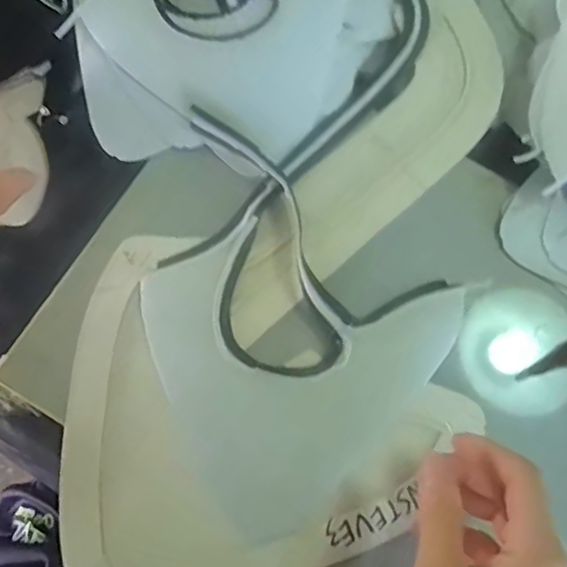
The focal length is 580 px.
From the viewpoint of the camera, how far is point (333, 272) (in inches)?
14.70

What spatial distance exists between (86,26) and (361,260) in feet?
0.801

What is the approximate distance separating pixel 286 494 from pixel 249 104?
0.831 ft

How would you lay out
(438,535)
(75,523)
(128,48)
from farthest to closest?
(128,48) → (75,523) → (438,535)

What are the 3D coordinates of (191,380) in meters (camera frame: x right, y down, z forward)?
(-0.056, 0.059, 0.352)

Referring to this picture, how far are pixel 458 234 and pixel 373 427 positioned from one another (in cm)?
14.0

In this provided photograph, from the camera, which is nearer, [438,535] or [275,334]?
[438,535]

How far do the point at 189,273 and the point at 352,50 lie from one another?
200 millimetres

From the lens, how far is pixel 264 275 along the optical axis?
0.374 m

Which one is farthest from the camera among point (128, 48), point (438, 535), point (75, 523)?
point (128, 48)

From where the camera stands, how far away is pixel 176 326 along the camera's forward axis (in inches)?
14.20

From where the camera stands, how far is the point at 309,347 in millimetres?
361

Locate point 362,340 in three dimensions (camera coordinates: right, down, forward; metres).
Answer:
(0.049, 0.035, 0.359)

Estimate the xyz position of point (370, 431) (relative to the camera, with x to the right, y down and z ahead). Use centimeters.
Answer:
(5.2, 8.8, 34.7)

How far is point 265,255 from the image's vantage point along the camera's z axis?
1.235ft

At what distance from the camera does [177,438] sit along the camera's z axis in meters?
0.345

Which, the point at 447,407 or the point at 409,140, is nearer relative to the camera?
the point at 447,407

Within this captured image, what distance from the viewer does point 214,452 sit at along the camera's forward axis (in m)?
0.345

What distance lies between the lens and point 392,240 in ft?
1.262

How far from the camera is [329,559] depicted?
329 millimetres

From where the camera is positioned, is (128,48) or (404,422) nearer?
(404,422)

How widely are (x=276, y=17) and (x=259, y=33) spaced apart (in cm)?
1.6

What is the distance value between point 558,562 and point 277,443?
159mm
